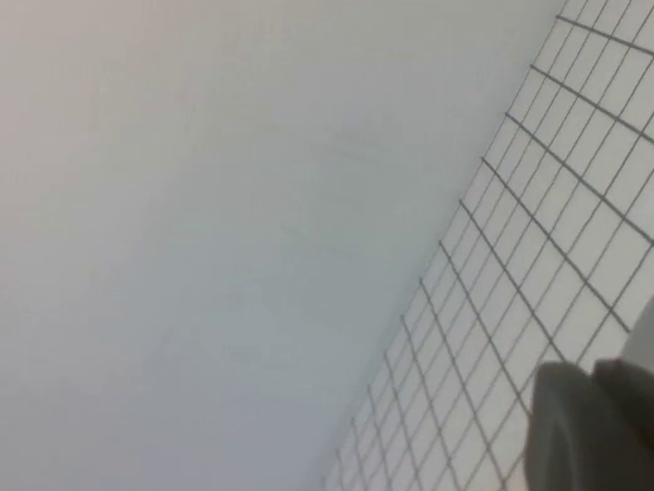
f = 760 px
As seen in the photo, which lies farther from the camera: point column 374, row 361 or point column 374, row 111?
point column 374, row 361
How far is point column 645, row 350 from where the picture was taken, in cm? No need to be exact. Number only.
42
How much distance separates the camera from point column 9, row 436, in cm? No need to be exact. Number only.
83
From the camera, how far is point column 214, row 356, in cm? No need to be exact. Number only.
81
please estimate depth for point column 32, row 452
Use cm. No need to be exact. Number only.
84
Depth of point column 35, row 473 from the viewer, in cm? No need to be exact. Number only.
85
